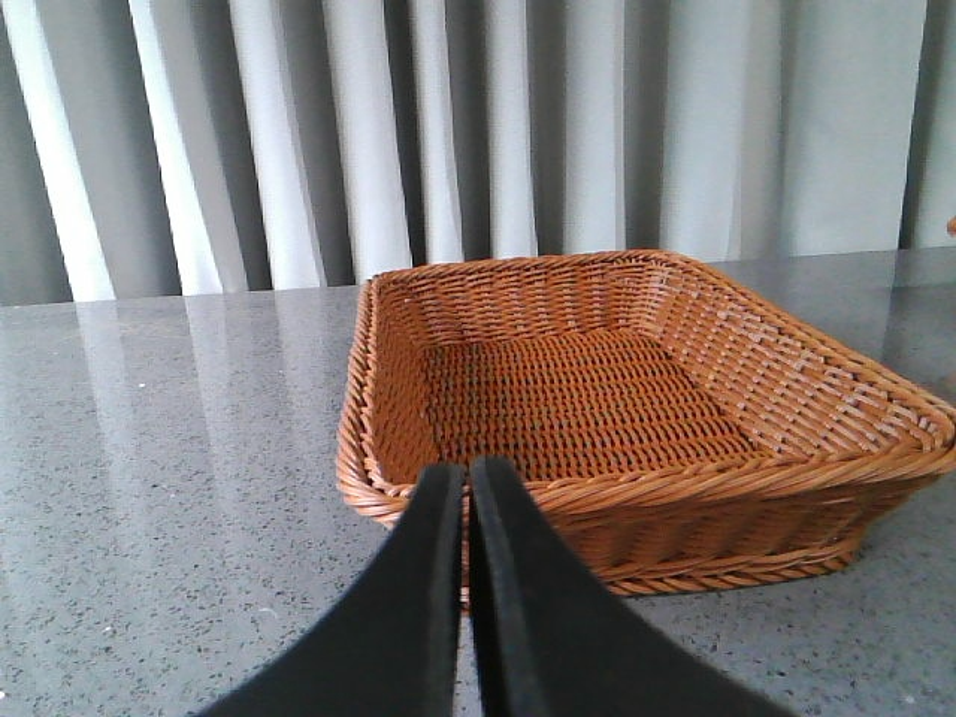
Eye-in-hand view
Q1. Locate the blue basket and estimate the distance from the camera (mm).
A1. I can't spot any blue basket.

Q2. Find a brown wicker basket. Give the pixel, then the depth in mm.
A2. (381, 374), 372 millimetres

